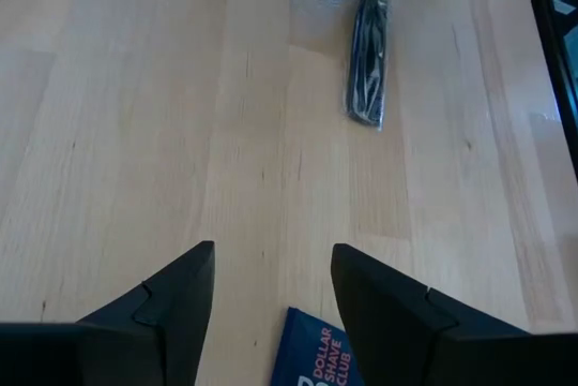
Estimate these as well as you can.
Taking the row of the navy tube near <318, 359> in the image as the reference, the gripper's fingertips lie above it.
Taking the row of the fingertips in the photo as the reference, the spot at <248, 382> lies below it.
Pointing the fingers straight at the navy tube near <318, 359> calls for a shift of 3 centimetres right and 8 centimetres down.
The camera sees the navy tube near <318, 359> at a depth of 18 centimetres.
